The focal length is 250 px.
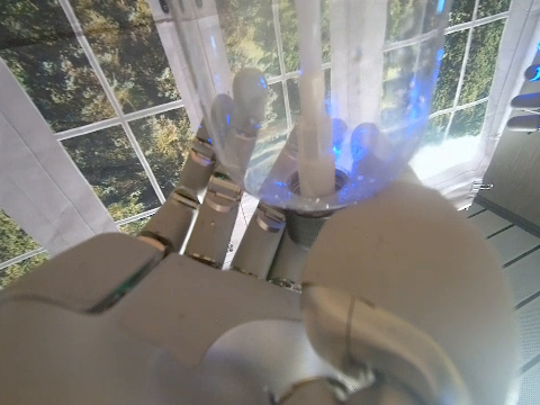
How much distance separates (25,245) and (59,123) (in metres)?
0.274

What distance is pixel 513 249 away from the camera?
1.584 metres

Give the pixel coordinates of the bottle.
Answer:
(329, 101)

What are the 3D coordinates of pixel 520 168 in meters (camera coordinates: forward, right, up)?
(1.642, 1.673, 0.209)

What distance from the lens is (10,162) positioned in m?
0.467

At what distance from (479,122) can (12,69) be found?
3.696 ft

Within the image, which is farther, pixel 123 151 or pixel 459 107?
pixel 459 107

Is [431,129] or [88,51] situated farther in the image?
[431,129]

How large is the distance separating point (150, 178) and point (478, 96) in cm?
92.4

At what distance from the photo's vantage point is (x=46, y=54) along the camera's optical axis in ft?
1.351

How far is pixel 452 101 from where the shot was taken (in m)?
0.717

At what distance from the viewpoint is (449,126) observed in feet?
2.490

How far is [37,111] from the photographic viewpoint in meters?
0.445

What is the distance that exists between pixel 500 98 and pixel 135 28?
0.978 metres

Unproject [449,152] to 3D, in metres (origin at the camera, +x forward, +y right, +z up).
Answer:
(0.816, 0.590, 0.150)

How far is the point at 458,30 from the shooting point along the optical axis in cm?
62.0

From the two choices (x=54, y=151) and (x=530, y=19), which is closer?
(x=54, y=151)

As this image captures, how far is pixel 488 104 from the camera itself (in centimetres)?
75.9
